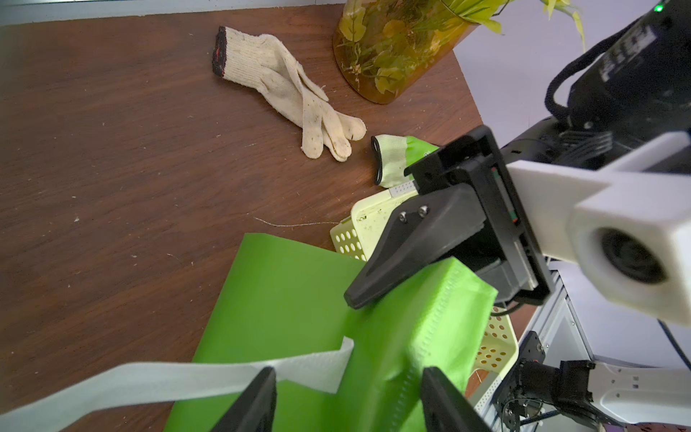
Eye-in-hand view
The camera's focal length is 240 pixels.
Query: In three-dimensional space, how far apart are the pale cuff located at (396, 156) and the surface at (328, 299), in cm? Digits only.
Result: 31.4
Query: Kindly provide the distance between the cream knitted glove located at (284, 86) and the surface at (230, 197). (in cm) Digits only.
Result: 16.0
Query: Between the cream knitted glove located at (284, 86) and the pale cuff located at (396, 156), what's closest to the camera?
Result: cream knitted glove
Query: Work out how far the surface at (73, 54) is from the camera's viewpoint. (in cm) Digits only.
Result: 23.9
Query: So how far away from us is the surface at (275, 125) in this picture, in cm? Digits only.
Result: 32.6
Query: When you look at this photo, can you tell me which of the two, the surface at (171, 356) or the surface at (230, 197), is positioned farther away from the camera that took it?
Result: surface at (230, 197)
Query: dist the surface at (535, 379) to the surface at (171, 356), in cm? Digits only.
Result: 60.5
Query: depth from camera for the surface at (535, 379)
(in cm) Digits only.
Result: 46.5
